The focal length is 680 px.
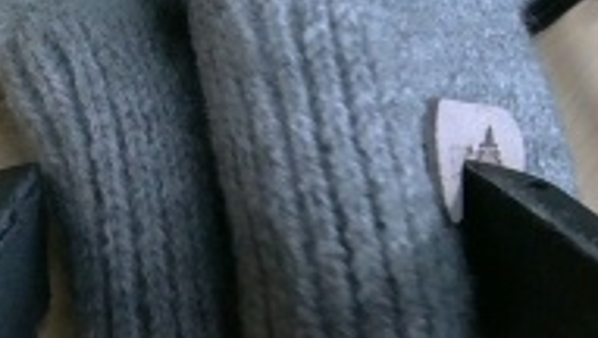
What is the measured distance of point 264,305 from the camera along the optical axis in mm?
99

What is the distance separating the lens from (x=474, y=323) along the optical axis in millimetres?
92

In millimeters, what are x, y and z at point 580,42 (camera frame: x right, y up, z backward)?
(107, 49, -282)

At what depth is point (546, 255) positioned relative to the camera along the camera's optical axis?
82 millimetres

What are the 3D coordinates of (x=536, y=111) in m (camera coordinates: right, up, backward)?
(0.035, 0.009, -0.108)

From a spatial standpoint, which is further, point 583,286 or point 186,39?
point 186,39

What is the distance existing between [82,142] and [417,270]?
50mm

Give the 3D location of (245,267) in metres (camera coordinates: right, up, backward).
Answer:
(-0.008, -0.015, -0.101)

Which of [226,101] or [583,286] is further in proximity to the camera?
[226,101]

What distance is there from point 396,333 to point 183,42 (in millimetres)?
51

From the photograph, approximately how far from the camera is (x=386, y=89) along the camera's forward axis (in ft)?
0.287

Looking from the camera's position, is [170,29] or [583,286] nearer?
[583,286]

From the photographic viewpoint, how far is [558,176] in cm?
10.9

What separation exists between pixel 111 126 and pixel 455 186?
0.049m

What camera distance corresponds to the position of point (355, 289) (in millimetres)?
94

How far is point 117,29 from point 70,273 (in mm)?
39

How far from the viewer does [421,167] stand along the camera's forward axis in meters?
0.089

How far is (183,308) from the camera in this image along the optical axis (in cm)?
10.3

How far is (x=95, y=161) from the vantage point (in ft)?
0.315
